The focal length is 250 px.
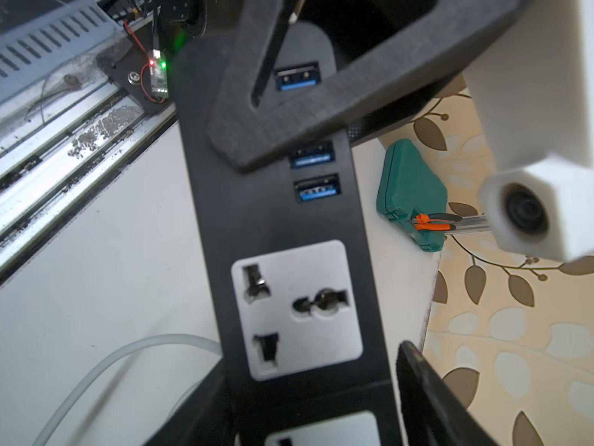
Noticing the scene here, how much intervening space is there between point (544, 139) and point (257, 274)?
0.334ft

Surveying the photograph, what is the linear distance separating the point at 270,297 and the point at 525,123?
0.101 m

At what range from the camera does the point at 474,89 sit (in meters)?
0.092

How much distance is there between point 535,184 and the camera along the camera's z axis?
7.6 cm

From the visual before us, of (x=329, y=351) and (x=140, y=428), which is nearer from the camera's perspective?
(x=329, y=351)

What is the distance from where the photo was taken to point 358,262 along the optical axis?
0.247ft

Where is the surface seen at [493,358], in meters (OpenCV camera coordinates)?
(0.431, 0.277, 0.518)

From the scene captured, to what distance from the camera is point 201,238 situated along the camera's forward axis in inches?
2.98

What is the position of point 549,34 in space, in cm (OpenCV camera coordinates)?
(7.1, -5.0, 6.4)

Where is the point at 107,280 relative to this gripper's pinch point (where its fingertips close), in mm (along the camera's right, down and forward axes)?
(-210, 8, 191)

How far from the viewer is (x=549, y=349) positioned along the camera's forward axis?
46.3cm

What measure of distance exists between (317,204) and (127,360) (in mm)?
318

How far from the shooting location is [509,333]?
0.521 m

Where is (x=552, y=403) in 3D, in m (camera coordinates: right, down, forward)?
(0.467, 0.309, 0.424)

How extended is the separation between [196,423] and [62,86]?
14.05 inches

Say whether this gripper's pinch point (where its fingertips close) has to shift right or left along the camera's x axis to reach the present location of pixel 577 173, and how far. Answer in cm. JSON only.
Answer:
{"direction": "right", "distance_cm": 7.7}

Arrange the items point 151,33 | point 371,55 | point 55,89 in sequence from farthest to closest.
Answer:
1. point 151,33
2. point 55,89
3. point 371,55

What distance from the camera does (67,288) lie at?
0.880 feet

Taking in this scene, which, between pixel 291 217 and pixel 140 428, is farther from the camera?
pixel 140 428

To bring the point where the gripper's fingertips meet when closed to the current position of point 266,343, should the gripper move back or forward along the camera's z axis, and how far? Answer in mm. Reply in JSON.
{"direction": "back", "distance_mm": 19}

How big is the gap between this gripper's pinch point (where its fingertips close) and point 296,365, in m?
0.024

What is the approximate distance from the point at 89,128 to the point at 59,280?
153 mm

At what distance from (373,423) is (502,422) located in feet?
2.021

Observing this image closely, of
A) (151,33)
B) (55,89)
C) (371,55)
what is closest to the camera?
(371,55)

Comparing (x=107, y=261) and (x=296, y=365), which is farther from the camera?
(x=107, y=261)

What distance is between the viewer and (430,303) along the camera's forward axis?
2.225 ft

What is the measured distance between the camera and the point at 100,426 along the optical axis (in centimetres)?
26.9
